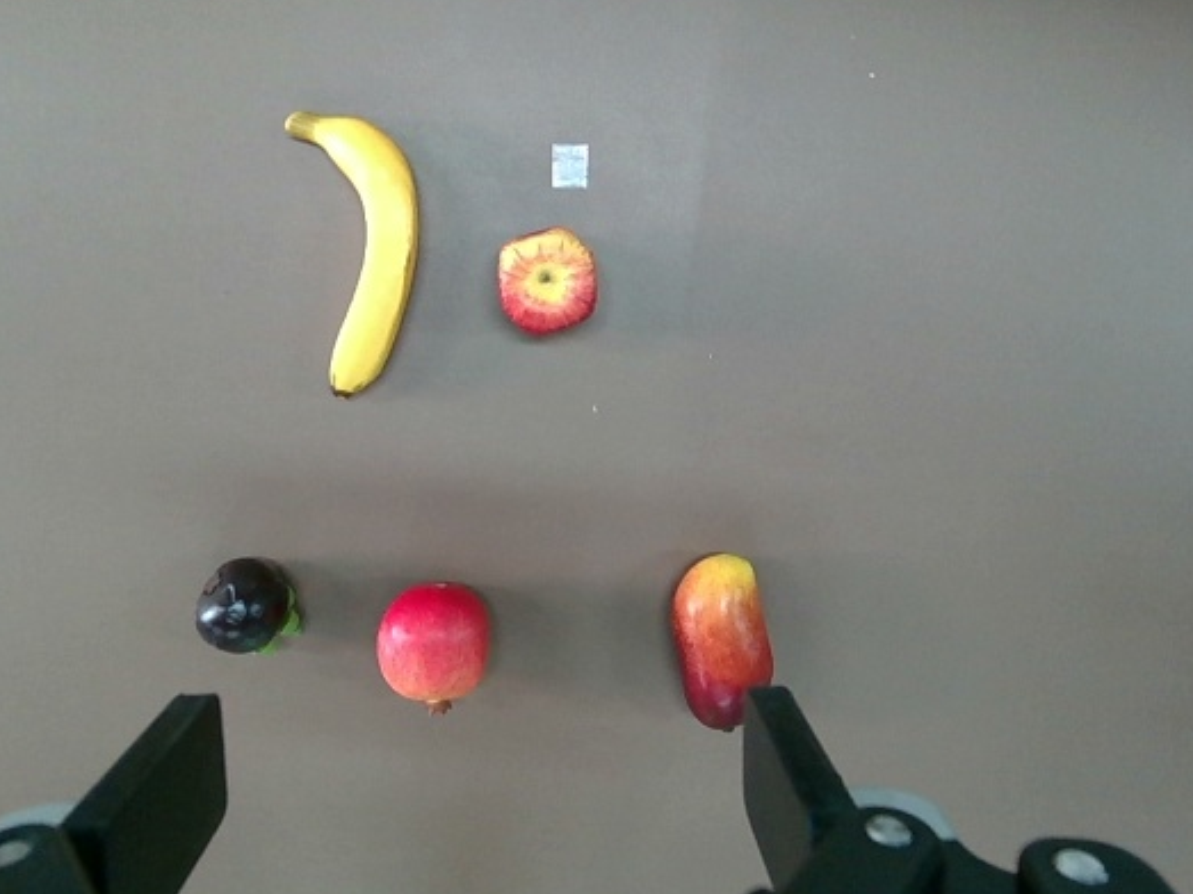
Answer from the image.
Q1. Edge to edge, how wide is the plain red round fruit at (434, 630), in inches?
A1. About 2.8 inches.

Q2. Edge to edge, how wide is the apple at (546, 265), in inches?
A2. About 2.5 inches.

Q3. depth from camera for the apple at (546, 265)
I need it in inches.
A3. About 21.9 inches.

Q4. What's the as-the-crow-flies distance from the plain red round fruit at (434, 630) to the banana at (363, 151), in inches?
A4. About 12.4 inches.

